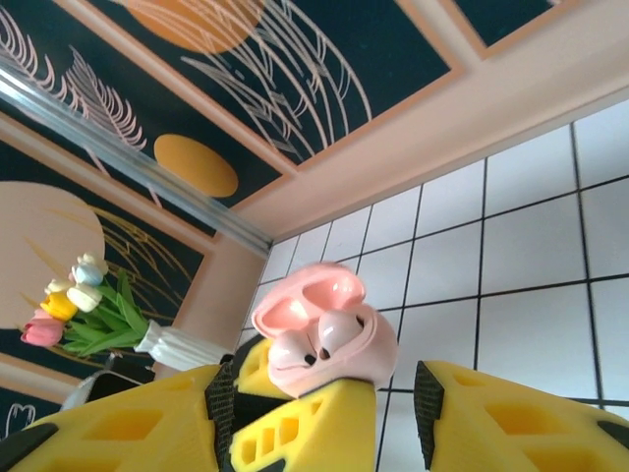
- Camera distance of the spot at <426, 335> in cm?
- 43.0 cm.
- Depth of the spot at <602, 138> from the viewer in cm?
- 38.8 cm.
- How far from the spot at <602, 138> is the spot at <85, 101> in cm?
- 77.8 cm.
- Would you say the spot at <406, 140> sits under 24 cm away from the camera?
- Nope.
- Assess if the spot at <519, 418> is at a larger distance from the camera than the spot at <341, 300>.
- Nope.
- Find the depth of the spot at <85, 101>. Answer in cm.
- 68.9 cm.
